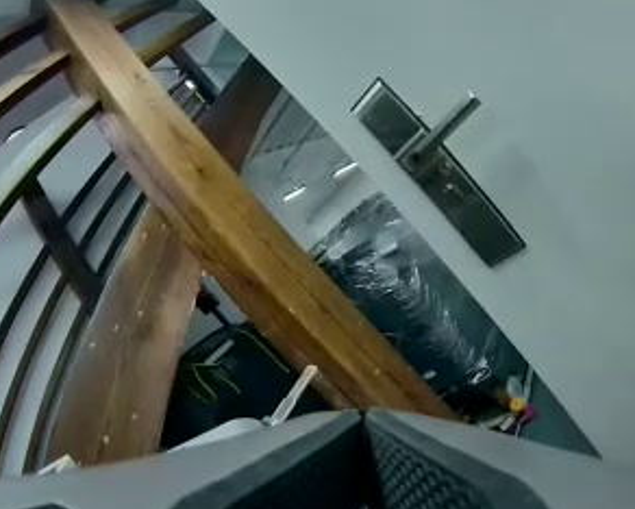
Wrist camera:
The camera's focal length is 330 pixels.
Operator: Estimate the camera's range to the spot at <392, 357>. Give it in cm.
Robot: 79.4 cm.
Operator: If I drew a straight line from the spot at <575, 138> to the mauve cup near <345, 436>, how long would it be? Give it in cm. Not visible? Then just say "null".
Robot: null
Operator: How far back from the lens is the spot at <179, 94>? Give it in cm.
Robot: 326.5 cm.
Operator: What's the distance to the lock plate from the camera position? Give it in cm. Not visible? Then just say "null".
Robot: 48.7 cm.
